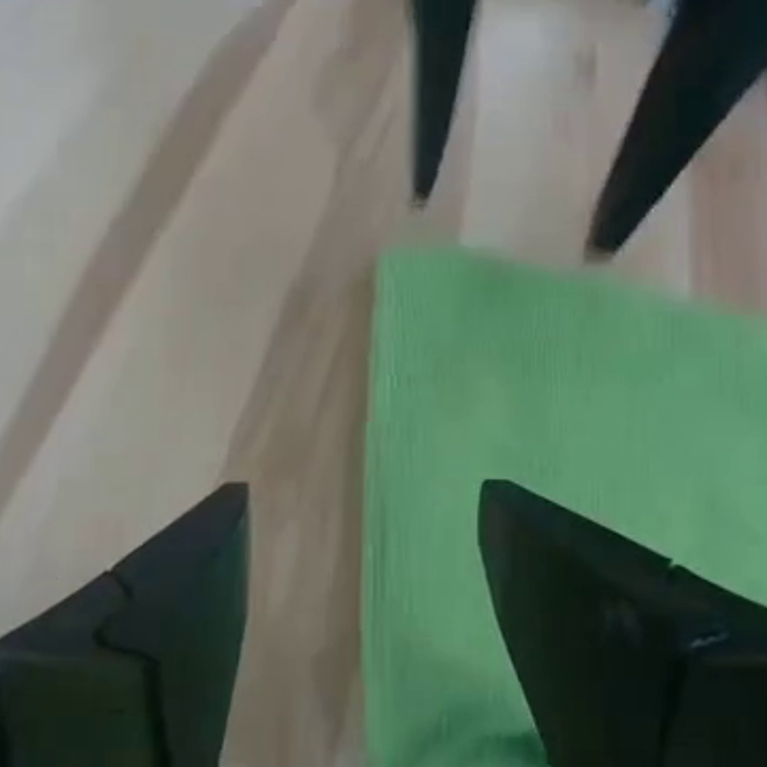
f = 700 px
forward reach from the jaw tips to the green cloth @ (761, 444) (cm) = 10
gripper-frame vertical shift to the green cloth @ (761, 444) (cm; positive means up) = -4
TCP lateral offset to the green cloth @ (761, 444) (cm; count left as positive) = -13
